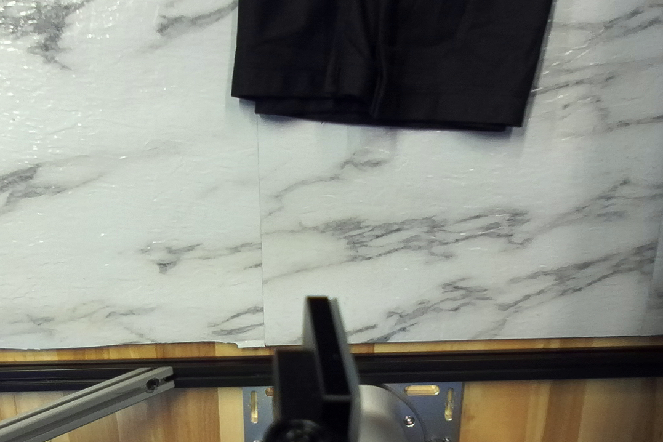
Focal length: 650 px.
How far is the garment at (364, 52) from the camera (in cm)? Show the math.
True size: about 20.8 cm
Edges: (236, 52), (539, 52)
Apparent size = 539 - 236 = 303 px
Distance from the camera = focal length * true size / apparent size = 650 * 20.8 / 303 = 44.6 cm
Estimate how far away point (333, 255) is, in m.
0.51
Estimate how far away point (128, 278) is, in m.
0.52
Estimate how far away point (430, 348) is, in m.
0.54
